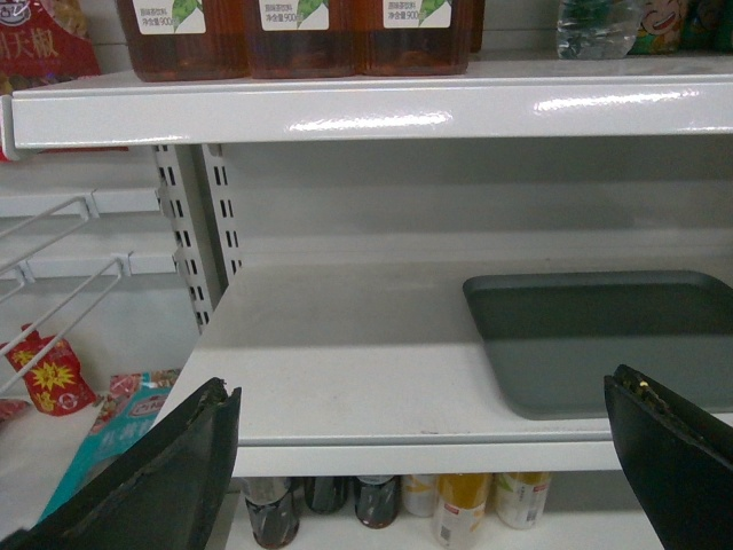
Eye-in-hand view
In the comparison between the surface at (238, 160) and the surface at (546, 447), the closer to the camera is the surface at (546, 447).
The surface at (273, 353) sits fifty-two centimetres from the camera.
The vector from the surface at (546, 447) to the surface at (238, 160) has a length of fifty-one centimetres.
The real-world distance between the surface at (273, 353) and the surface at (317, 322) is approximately seven centimetres.
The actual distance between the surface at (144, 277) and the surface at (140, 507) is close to seventy-one centimetres.
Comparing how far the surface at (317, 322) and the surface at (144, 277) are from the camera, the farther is the surface at (144, 277).
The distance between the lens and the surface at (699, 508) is eight centimetres.
